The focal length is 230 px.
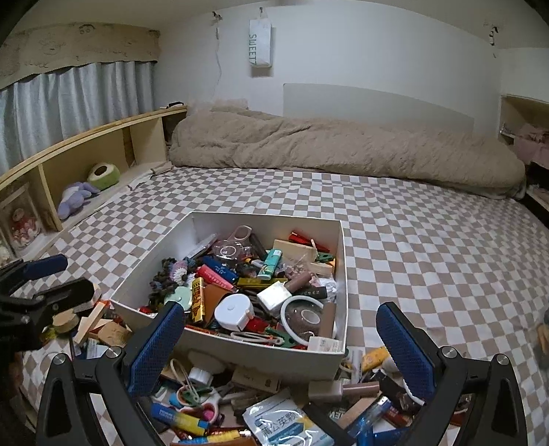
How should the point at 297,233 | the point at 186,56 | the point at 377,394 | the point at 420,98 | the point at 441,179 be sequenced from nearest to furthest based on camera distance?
1. the point at 377,394
2. the point at 297,233
3. the point at 441,179
4. the point at 420,98
5. the point at 186,56

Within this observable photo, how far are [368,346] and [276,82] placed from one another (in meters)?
1.247

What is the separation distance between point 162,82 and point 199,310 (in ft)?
4.988

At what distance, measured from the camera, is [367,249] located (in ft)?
1.624

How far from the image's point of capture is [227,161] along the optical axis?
1.007 meters

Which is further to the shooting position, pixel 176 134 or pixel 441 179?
pixel 176 134

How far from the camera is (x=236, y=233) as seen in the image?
0.445m

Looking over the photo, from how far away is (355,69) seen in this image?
3.095 feet

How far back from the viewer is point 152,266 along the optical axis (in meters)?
0.334

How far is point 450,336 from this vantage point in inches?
10.25

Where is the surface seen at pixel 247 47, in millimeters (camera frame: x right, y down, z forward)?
(-159, -989, 990)

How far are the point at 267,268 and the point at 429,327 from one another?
0.971ft

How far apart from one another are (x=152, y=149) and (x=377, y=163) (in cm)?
109.7

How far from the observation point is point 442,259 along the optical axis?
431 millimetres

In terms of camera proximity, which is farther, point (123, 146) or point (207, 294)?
point (123, 146)

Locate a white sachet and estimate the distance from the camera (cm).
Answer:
(286, 428), 17.0 cm

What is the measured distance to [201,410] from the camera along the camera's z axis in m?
0.197

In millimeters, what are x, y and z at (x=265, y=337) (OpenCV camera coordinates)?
(-12, 130, 237)

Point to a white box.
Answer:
(340, 268)
